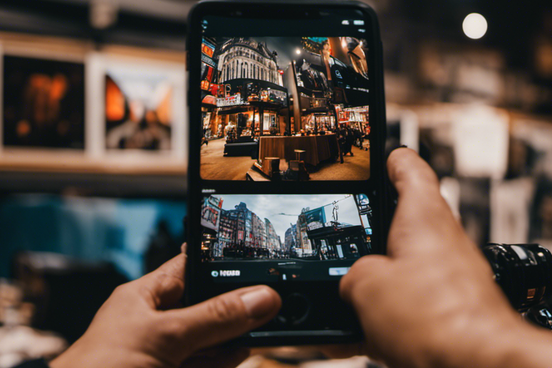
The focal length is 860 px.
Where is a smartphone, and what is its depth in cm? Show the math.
Location: (286, 156)
Edges: (284, 2), (289, 343)
Size in the image = √((289 - 284)² + (343 - 2)²) = 341 px
True size ≈ 15.3 cm
Depth = focal length × true size / size in the image = 860 × 15.3 / 341 = 38.6 cm
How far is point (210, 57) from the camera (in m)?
0.390
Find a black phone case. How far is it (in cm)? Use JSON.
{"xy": [195, 195], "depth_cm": 38.2}
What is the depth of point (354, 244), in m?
0.384
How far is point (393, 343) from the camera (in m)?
0.315
